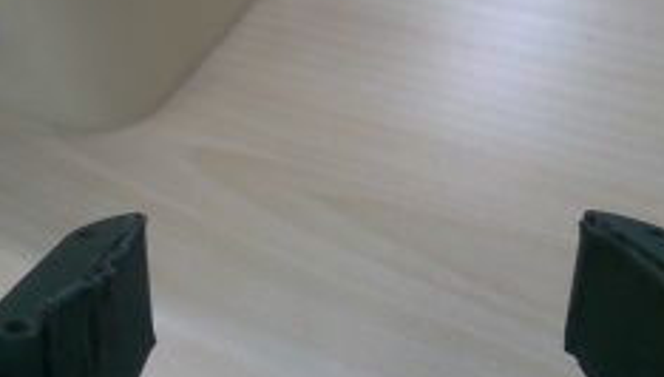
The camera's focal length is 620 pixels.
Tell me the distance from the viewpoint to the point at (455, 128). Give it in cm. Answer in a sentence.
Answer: The z-distance from the camera to the point at (455, 128) is 22 centimetres.
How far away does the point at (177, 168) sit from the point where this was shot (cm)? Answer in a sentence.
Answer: The camera sees the point at (177, 168) at a depth of 21 centimetres.
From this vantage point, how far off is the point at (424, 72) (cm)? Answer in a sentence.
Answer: In camera coordinates, the point at (424, 72) has a depth of 24 centimetres.
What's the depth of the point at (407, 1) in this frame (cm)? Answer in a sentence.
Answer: The point at (407, 1) is at a depth of 27 centimetres.
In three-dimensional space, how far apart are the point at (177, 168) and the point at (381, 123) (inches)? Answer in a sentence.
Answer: The real-world distance between the point at (177, 168) and the point at (381, 123) is approximately 3 inches.
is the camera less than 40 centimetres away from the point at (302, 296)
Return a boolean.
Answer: true
